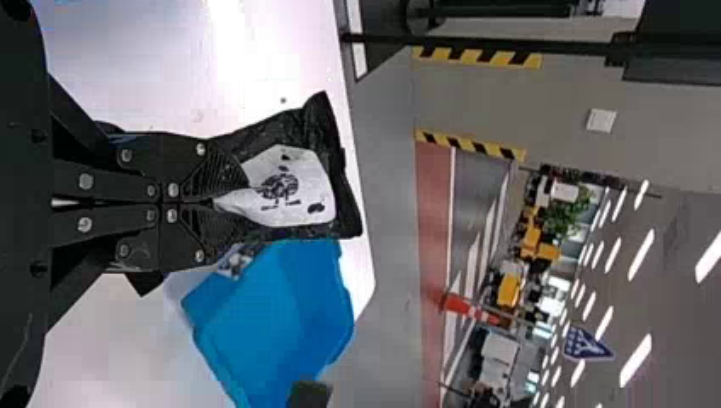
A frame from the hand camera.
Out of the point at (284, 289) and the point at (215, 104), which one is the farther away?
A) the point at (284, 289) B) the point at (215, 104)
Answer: A) the point at (284, 289)
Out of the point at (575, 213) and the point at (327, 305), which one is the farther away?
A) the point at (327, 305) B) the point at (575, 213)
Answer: B) the point at (575, 213)
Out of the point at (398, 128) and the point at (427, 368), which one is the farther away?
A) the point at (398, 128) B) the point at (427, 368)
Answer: B) the point at (427, 368)
